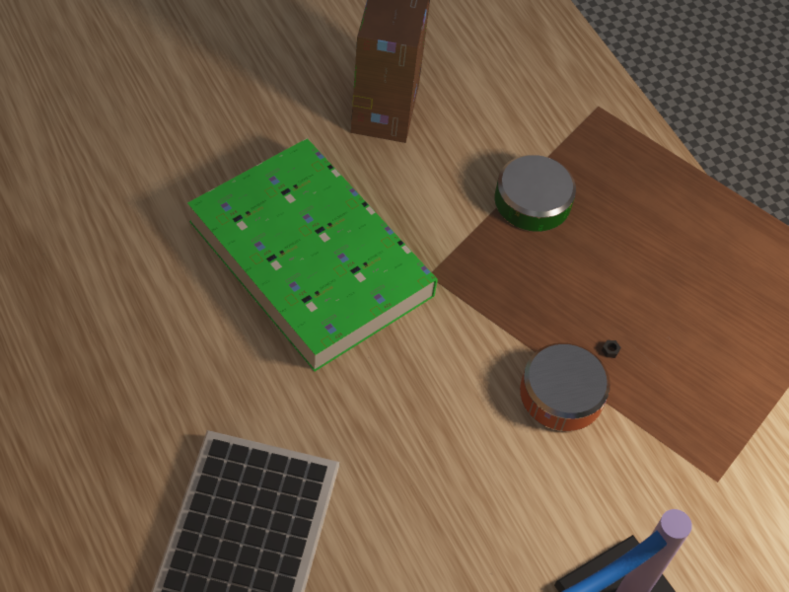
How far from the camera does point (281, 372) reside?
127.8 cm

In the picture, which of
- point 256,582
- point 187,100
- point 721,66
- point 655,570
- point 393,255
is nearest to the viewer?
point 655,570

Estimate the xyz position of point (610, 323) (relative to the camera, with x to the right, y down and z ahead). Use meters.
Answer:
(0.225, 0.028, 1.338)

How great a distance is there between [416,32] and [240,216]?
26.4 centimetres

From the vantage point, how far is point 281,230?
133.1 centimetres

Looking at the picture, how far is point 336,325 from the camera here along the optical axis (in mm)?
1274

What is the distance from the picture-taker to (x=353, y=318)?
128.0 cm

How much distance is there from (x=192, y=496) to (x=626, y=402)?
1.435ft

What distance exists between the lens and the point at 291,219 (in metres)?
1.340

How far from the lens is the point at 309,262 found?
4.304 feet

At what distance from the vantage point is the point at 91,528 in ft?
3.857

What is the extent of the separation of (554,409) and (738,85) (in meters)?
1.744

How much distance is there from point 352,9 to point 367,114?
7.95 inches

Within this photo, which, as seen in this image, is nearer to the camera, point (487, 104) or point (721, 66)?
point (487, 104)

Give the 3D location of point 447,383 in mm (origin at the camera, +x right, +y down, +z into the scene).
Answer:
(53, 87, 1285)

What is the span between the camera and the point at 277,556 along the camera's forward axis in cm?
115.6

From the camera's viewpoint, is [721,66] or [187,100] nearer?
[187,100]
